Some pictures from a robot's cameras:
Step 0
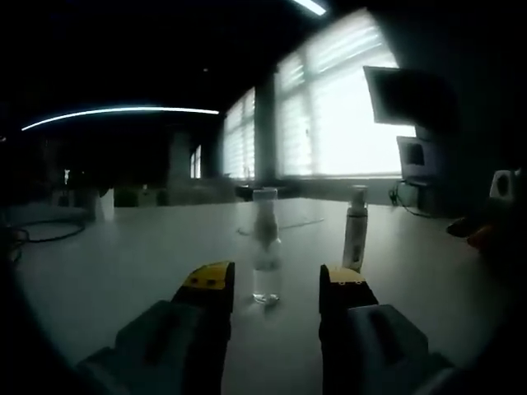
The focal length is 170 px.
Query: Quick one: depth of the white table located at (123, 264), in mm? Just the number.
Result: 206
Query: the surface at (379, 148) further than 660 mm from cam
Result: Yes
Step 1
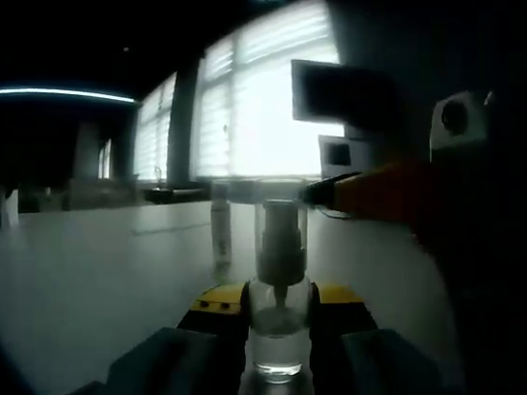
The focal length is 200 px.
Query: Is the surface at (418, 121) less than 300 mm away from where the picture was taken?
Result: No
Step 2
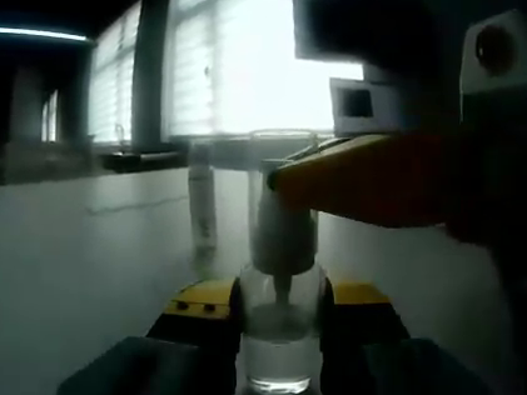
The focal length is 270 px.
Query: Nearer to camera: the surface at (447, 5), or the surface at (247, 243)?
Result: surface at (247, 243)
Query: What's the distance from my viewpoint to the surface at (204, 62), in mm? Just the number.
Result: 1814
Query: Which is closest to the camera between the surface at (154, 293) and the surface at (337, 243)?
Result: surface at (154, 293)
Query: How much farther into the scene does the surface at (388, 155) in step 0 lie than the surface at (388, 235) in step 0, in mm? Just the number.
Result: 699
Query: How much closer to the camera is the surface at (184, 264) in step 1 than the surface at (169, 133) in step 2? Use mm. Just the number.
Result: 1912
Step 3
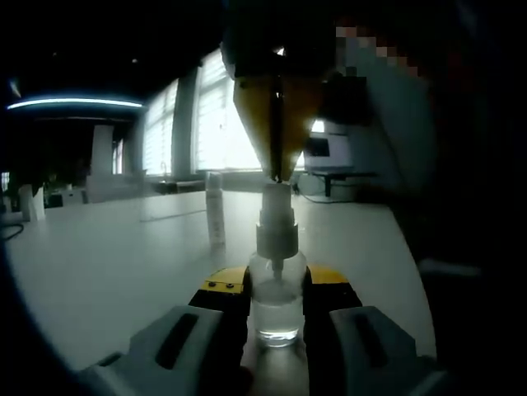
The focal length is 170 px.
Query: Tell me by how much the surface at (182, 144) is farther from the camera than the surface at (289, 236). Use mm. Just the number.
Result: 2288
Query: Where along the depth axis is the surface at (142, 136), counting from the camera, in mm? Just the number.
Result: 3225
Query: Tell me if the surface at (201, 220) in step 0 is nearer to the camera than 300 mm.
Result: No
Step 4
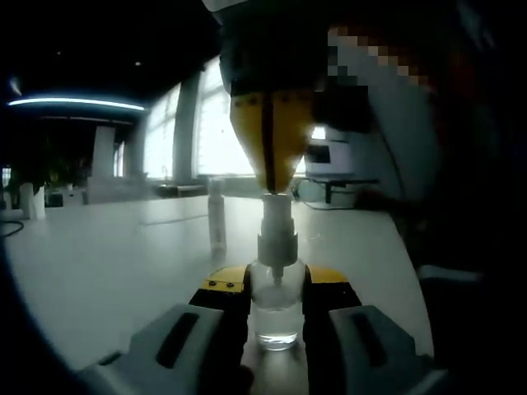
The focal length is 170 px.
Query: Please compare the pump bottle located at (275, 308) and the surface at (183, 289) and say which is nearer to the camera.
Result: pump bottle located at (275, 308)
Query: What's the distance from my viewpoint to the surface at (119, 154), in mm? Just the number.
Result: 3801
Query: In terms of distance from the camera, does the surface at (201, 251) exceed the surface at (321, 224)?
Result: No
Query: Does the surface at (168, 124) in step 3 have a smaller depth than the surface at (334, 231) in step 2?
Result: No
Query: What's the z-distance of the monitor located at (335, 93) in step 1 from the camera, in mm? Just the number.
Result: 885
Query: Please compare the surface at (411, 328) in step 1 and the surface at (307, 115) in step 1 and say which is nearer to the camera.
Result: surface at (411, 328) in step 1
